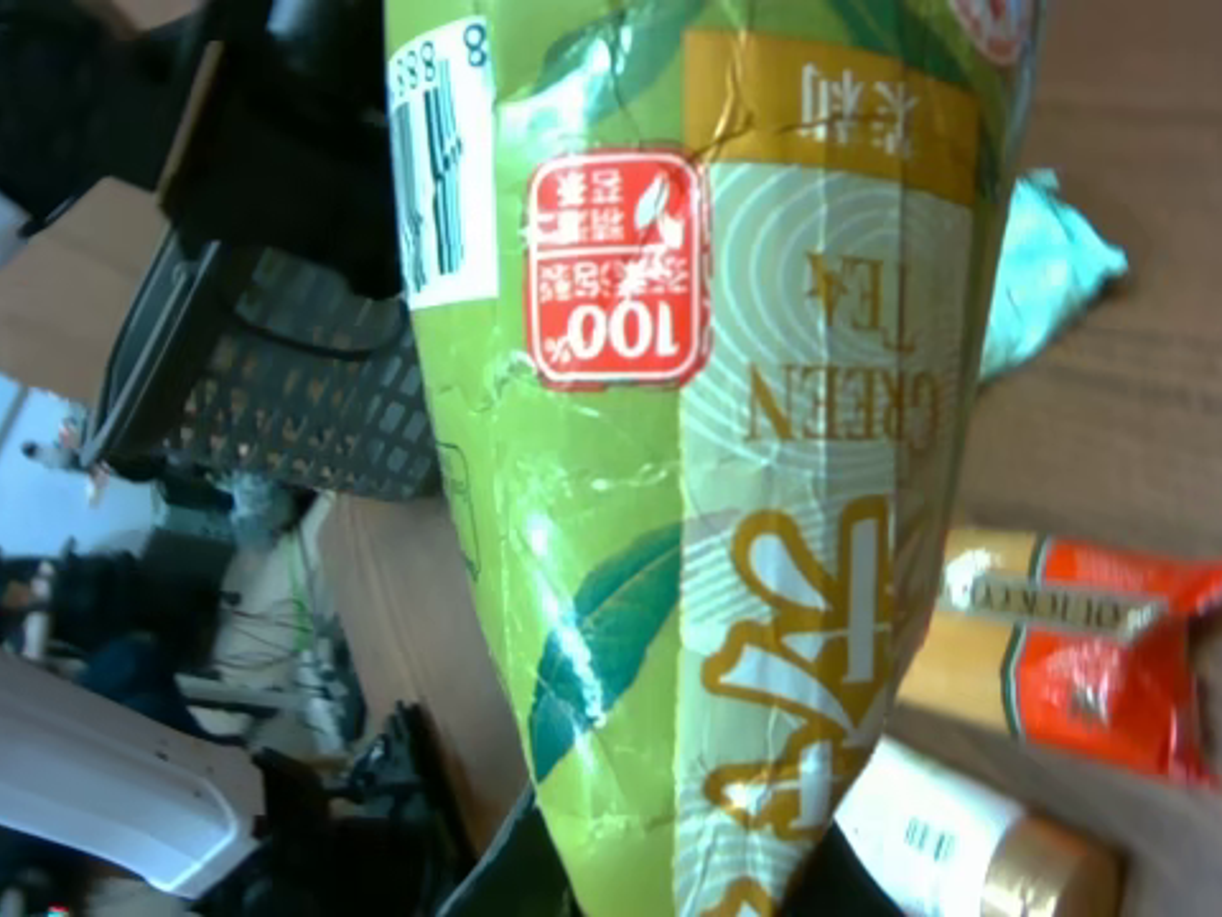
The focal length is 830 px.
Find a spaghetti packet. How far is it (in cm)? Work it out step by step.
Position in the image: (1050, 663)
Edge pixels: (1054, 744), (1088, 543)
Size in the image = √((1088 - 1054)² + (744 - 543)²) = 204 px
Physical size ≈ 7.4 cm
Distance from the camera = focal length · physical size / size in the image = 830 · 7.4 / 204 = 30.1 cm
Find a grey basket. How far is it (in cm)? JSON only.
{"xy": [263, 383], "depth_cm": 62.6}
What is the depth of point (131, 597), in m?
3.162
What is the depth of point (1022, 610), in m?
0.308
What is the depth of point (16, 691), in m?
0.377
